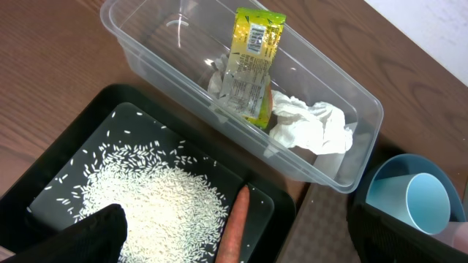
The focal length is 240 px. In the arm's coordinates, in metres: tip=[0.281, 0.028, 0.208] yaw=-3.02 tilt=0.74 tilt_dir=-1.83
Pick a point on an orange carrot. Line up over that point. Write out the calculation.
Orange carrot: at (235, 239)
Spot straight below the gripper: (178, 194)
Offset right in the image ≈ 0.068 m
Offset up in the image ≈ -0.053 m
Image right, in the arm's axes = (cos(yaw), sin(yaw)) = (cos(-3.02), sin(-3.02)) = (-0.993, -0.121)
Image up, in the arm's axes = (-sin(yaw), cos(yaw)) = (0.121, -0.993)
Move = offset right * image right + offset up * image up = 0.068 * (-0.993, -0.121) + (-0.053) * (0.121, -0.993) = (-0.074, 0.044) m
Target = tip + move = (0.281, 0.028) + (-0.074, 0.044) = (0.207, 0.072) m
Length of the move = sqrt((-0.074)^2 + 0.044^2) = 0.086 m
Lined up to begin with (within 0.02 m)? 0.086 >= 0.02, so no
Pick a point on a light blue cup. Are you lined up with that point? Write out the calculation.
Light blue cup: at (406, 190)
Spot straight below the gripper: (178, 194)
Offset right in the image ≈ 0.271 m
Offset up in the image ≈ 0.007 m
Image right, in the arm's axes = (cos(yaw), sin(yaw)) = (cos(-3.02), sin(-3.02)) = (-0.993, -0.121)
Image up, in the arm's axes = (-sin(yaw), cos(yaw)) = (0.121, -0.993)
Move = offset right * image right + offset up * image up = 0.271 * (-0.993, -0.121) + 0.007 * (0.121, -0.993) = (-0.268, -0.040) m
Target = tip + move = (0.281, 0.028) + (-0.268, -0.040) = (0.013, -0.012) m
Length of the move = sqrt((-0.268)^2 + (-0.040)^2) = 0.271 m
Lined up (within 0.02 m)? 0.271 >= 0.02, so no
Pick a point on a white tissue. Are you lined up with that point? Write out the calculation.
White tissue: at (309, 128)
Spot straight below the gripper: (178, 194)
Offset right in the image ≈ 0.154 m
Offset up in the image ≈ 0.085 m
Image right, in the arm's axes = (cos(yaw), sin(yaw)) = (cos(-3.02), sin(-3.02)) = (-0.993, -0.121)
Image up, in the arm's axes = (-sin(yaw), cos(yaw)) = (0.121, -0.993)
Move = offset right * image right + offset up * image up = 0.154 * (-0.993, -0.121) + 0.085 * (0.121, -0.993) = (-0.143, -0.103) m
Target = tip + move = (0.281, 0.028) + (-0.143, -0.103) = (0.138, -0.075) m
Length of the move = sqrt((-0.143)^2 + (-0.103)^2) = 0.176 m
Lined up (within 0.02 m)? 0.176 >= 0.02, so no
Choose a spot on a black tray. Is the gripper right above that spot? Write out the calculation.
Black tray: at (26, 227)
Spot straight below the gripper: (178, 194)
Offset right in the image ≈ -0.150 m
Offset up in the image ≈ -0.033 m
Image right, in the arm's axes = (cos(yaw), sin(yaw)) = (cos(-3.02), sin(-3.02)) = (-0.993, -0.121)
Image up, in the arm's axes = (-sin(yaw), cos(yaw)) = (0.121, -0.993)
Move = offset right * image right + offset up * image up = -0.150 * (-0.993, -0.121) + (-0.033) * (0.121, -0.993) = (0.145, 0.051) m
Target = tip + move = (0.281, 0.028) + (0.145, 0.051) = (0.426, 0.079) m
Length of the move = sqrt(0.145^2 + 0.051^2) = 0.154 m
Lined up (within 0.02 m)? 0.154 >= 0.02, so no
